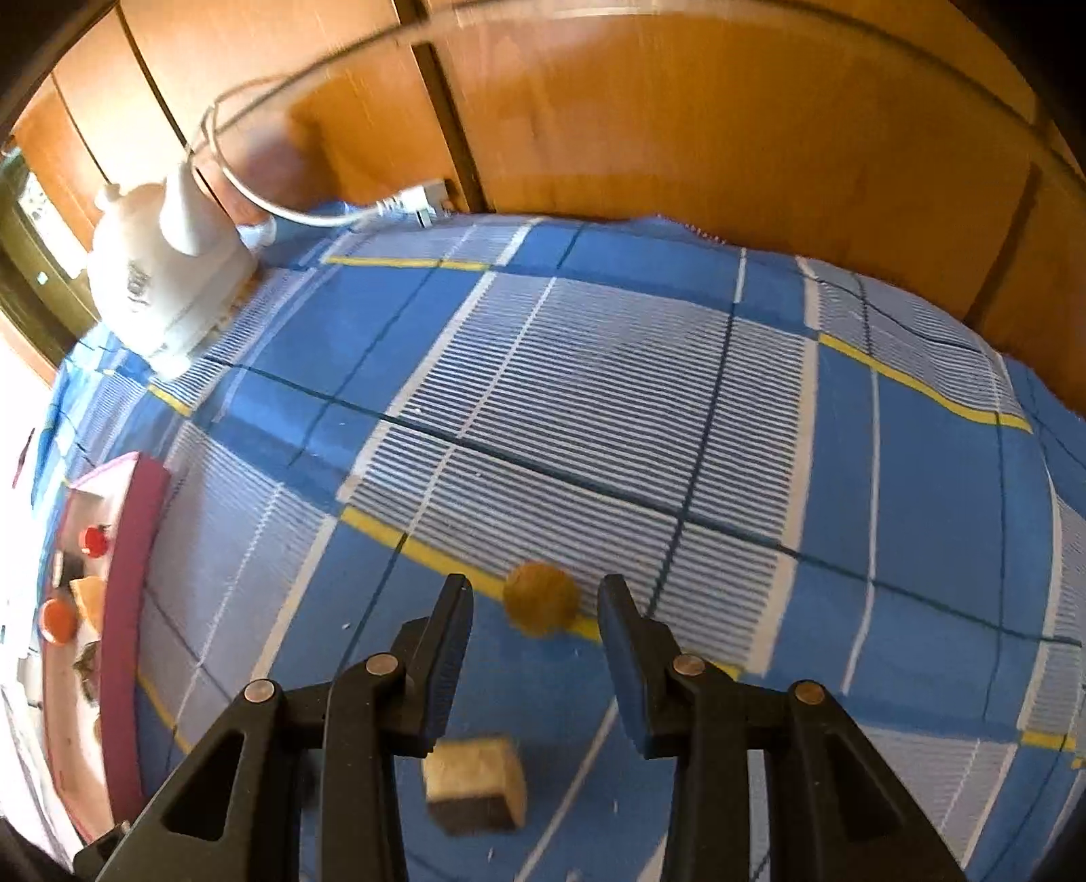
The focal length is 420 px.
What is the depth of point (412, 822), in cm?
10.5
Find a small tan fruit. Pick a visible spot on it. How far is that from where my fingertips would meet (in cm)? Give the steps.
Where the fingertips would meet: at (537, 589), depth ≈ 12.9 cm
Small tan fruit: at (541, 598), depth ≈ 12.7 cm
Ahead = object depth − fingertip depth = 12.7 − 12.9 = -0.2 cm
Right of the fingertips ≈ 0.1 cm
Down from the fingertips ≈ 0.2 cm
Distance = √(ahead² + right² + down²) = √((-0.2)² + 0.1² + 0.2²) = 0.3 cm
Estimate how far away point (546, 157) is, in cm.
22.1
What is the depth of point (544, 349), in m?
0.185
